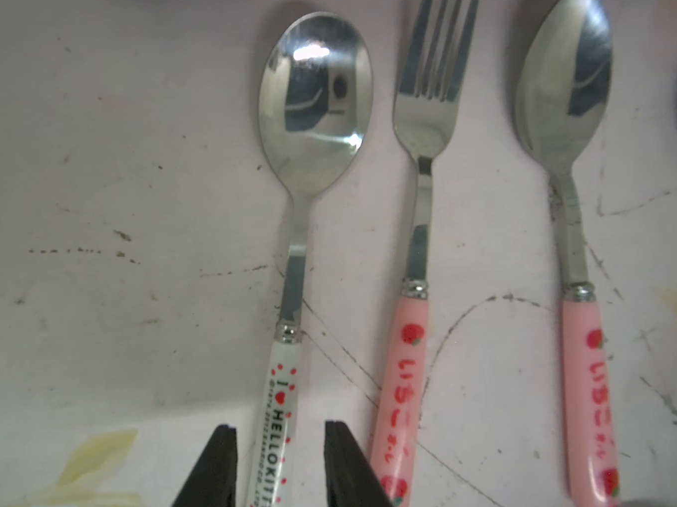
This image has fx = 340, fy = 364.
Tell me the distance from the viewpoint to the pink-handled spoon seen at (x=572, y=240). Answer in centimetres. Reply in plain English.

Somewhere near 13.8 cm.

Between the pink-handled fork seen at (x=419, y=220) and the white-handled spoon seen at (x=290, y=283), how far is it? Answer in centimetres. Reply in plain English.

Close to 5.0 cm.

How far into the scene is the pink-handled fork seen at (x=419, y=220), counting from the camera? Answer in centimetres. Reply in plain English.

Somewhere near 12.5 cm.

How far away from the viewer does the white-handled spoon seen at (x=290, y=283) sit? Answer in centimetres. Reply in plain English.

Its depth is about 11.5 cm.

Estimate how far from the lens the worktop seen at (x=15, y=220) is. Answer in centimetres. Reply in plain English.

9.2 cm.

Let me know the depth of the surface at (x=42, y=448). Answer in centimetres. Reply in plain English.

Somewhere near 9.7 cm.

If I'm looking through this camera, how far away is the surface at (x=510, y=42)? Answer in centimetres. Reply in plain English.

13.4 cm or so.

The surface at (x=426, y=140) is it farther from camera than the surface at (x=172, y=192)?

Yep

